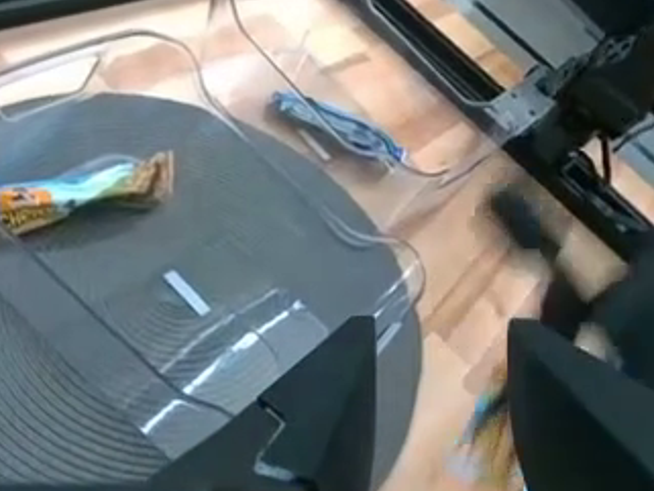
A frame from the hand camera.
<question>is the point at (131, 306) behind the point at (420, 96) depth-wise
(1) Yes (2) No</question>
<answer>2</answer>
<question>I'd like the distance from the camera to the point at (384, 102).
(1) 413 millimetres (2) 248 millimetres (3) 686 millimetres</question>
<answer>3</answer>
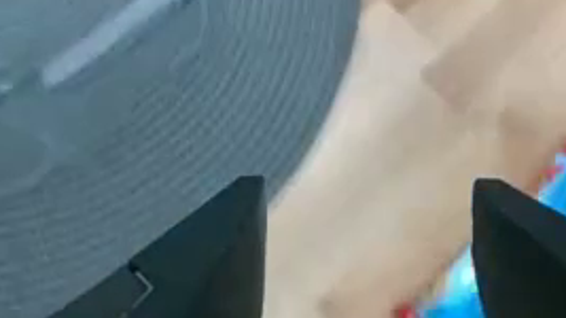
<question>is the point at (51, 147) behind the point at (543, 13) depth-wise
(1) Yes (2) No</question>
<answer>2</answer>
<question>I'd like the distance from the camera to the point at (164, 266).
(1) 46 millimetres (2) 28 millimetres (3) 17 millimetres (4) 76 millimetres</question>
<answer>4</answer>
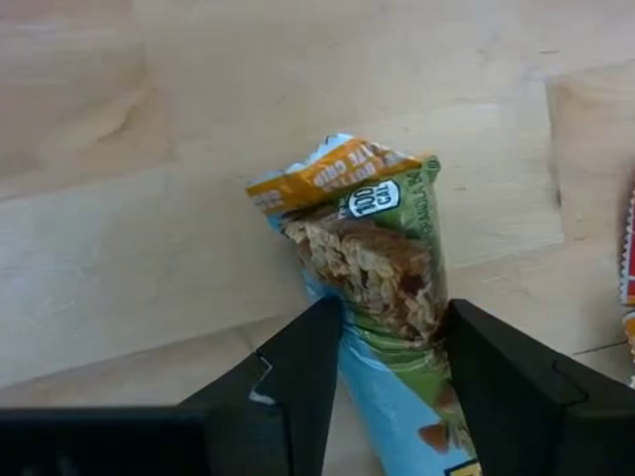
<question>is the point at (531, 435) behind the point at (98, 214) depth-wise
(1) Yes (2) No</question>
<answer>2</answer>
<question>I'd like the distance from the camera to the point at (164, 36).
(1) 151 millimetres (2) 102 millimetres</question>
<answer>2</answer>
